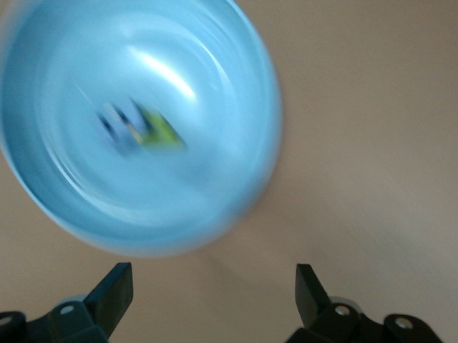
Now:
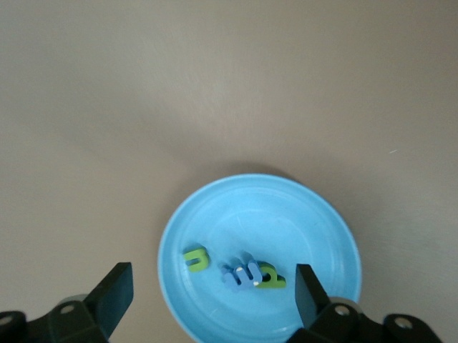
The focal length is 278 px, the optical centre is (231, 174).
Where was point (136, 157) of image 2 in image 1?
out of view
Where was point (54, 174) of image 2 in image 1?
out of view
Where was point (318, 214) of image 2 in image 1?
[226, 34]
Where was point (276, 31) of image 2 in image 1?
out of view
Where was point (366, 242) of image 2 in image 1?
[293, 90]
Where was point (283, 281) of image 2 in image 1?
[178, 140]
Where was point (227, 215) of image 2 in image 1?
[103, 42]
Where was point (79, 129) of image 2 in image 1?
out of view
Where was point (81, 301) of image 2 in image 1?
on the gripper
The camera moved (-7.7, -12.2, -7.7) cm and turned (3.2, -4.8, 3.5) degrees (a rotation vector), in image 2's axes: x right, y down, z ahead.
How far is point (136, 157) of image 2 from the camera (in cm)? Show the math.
Match in image 1: out of view, so can't triangulate
Depth: about 30.3 cm
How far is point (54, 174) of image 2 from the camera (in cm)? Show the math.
Match in image 1: out of view, so can't triangulate
Depth: about 32.0 cm
